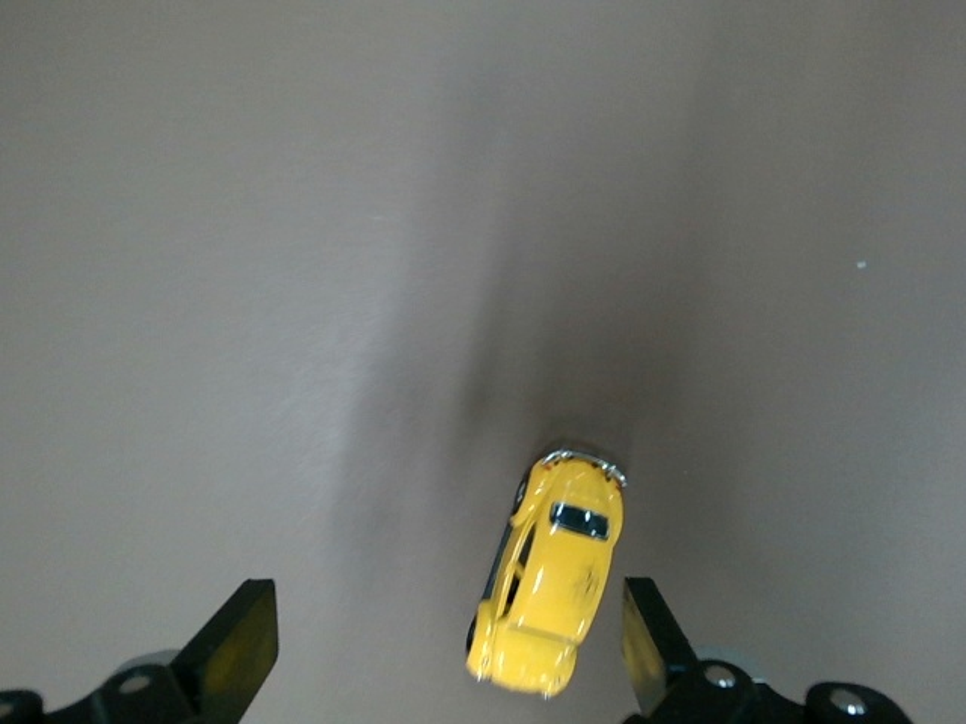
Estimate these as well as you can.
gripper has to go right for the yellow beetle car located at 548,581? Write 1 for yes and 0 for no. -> 1
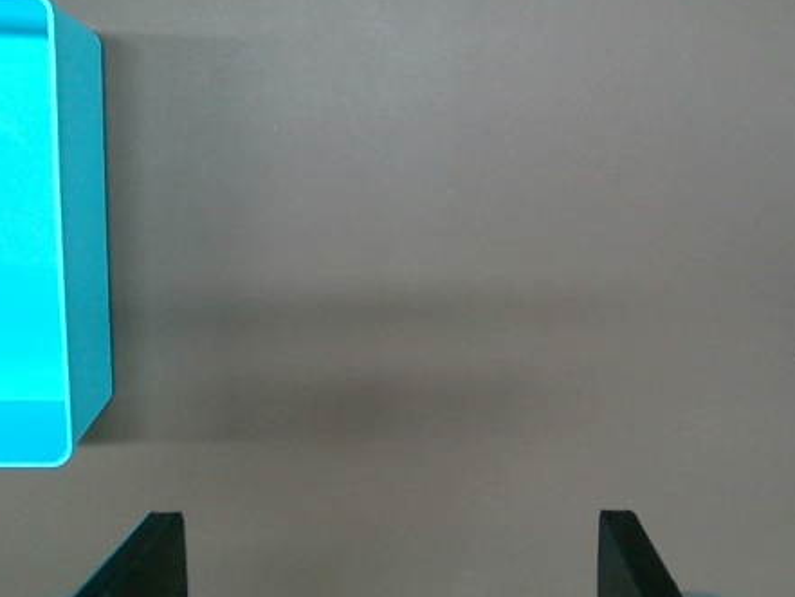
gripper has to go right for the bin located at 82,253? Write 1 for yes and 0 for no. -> 0
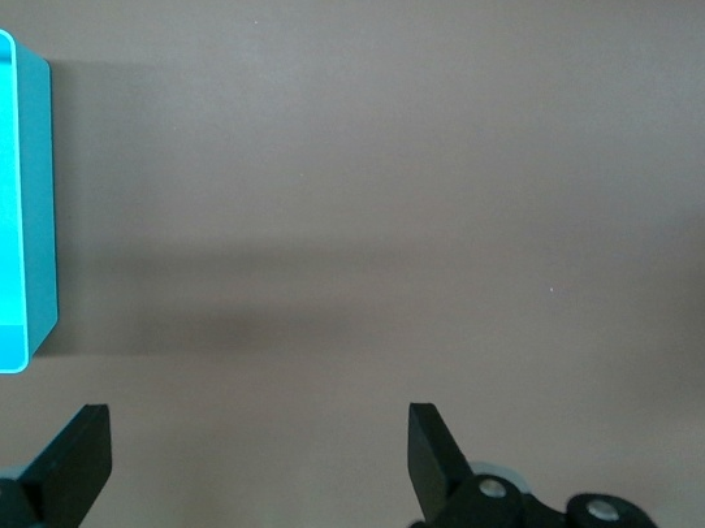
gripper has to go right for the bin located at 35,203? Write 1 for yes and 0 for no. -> 0
